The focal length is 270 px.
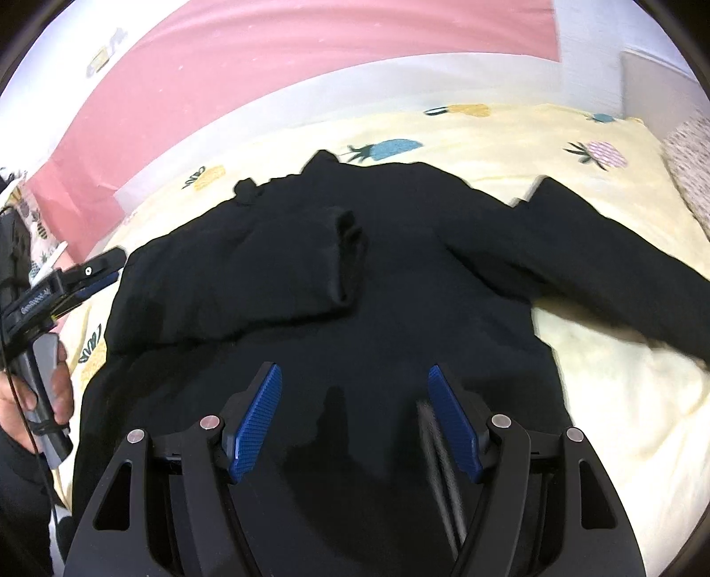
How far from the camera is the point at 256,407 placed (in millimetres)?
76

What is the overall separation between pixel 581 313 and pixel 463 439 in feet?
0.638

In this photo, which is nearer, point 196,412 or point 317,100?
point 196,412

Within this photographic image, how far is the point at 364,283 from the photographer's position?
0.211 metres

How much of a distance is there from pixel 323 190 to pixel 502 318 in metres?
0.251

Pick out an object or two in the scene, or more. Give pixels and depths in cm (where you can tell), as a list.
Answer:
- patterned pillow [692,168]
- large black long-sleeved garment [399,284]: 20.3 cm

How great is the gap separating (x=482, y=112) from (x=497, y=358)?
0.646 meters

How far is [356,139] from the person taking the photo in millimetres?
526

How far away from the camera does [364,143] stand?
1.663 feet

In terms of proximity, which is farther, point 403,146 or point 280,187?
point 403,146

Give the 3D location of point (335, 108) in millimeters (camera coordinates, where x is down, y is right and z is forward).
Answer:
(-511, -41, 614)

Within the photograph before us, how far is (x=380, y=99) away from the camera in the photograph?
584 millimetres

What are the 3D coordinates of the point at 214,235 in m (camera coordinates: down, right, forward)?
(-0.064, -0.138, 0.250)

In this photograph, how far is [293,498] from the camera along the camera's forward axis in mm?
114

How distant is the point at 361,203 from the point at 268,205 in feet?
0.438

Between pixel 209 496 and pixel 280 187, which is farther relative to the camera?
pixel 280 187

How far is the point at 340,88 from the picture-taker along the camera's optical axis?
56.9 centimetres

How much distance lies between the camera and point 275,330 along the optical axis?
8.06 inches
